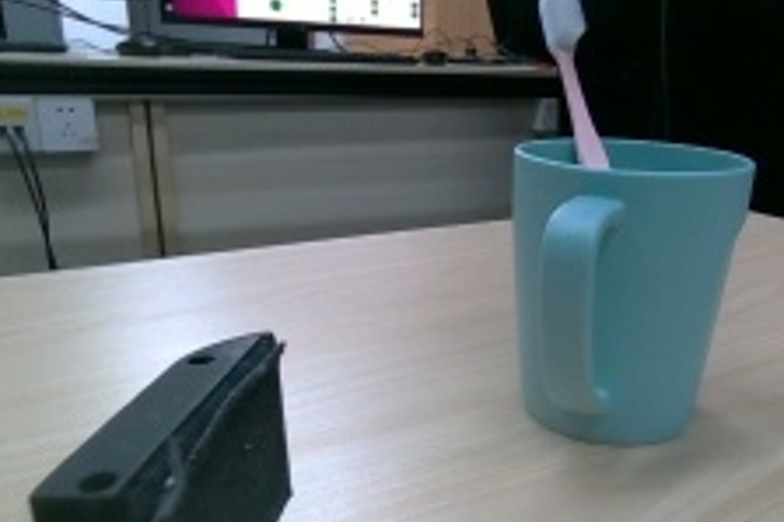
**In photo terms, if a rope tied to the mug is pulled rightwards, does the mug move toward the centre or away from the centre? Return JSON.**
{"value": "away from the centre"}

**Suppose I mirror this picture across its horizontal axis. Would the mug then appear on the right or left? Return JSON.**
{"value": "right"}

